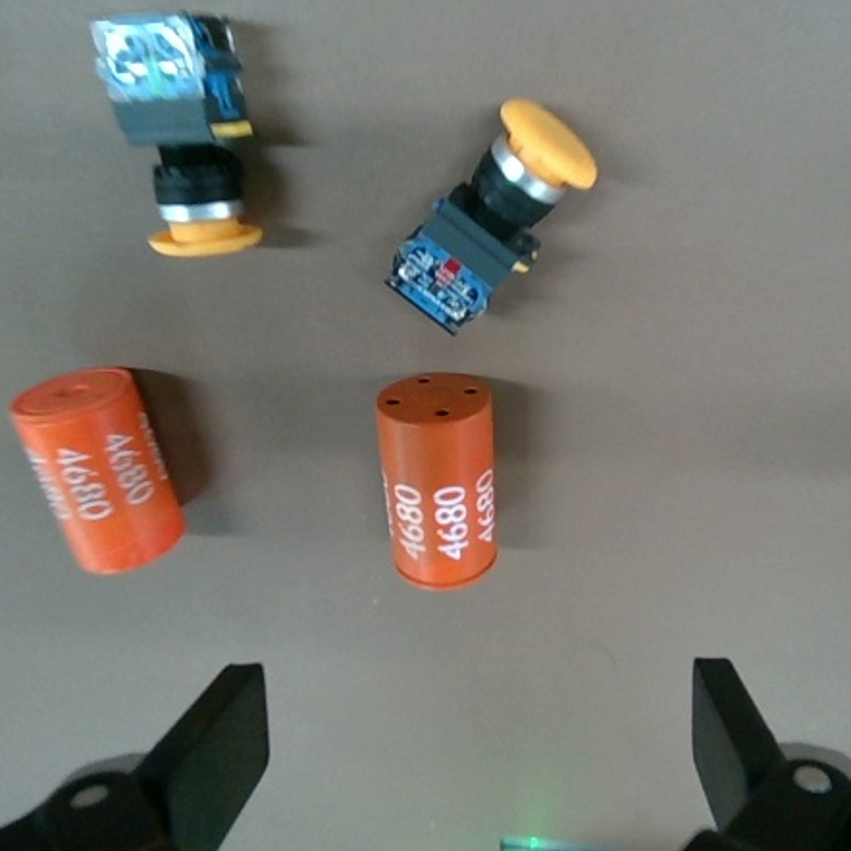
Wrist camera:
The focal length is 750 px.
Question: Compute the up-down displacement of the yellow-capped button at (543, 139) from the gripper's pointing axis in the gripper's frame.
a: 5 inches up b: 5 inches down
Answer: a

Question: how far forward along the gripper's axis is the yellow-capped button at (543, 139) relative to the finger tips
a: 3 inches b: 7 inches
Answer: a

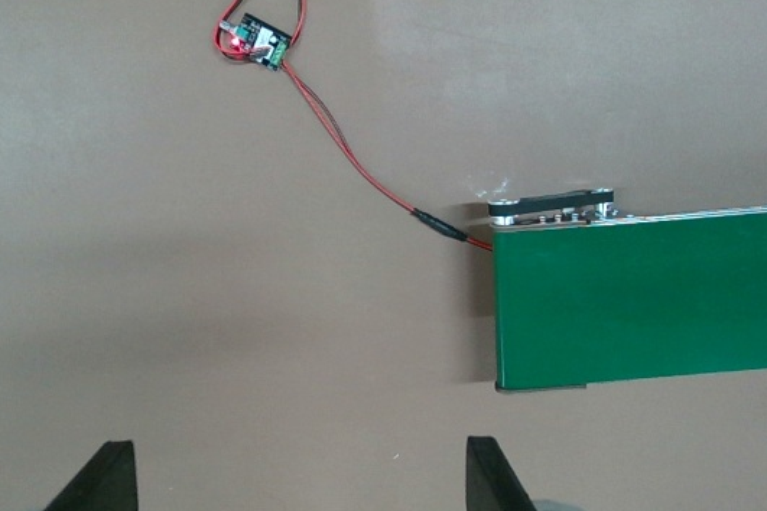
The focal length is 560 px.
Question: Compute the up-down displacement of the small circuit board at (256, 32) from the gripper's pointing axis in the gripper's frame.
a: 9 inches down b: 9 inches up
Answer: b

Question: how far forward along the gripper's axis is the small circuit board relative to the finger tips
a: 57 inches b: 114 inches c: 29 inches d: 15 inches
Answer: d

